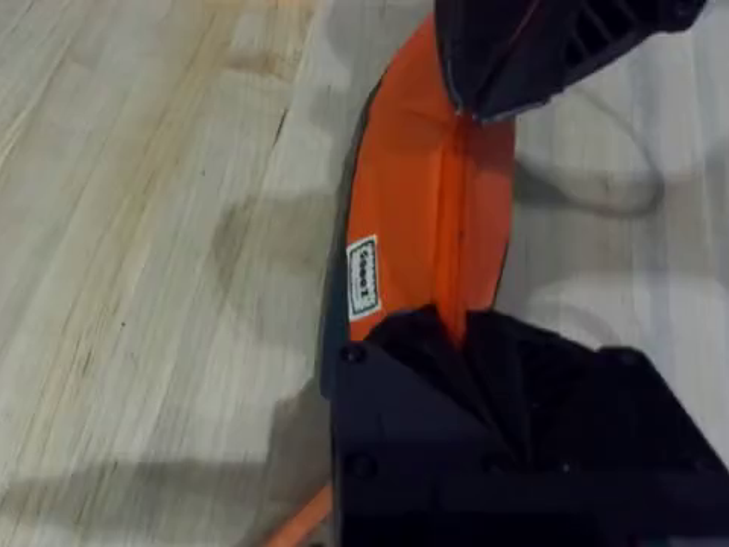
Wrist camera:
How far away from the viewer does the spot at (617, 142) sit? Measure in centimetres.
39 cm

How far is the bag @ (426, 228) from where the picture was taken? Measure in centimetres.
20 cm

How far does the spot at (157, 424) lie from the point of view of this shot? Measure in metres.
0.25 m

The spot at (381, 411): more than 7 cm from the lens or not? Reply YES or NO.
YES

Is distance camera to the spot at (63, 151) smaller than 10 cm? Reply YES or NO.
NO

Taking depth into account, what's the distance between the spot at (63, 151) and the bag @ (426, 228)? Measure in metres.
0.22 m

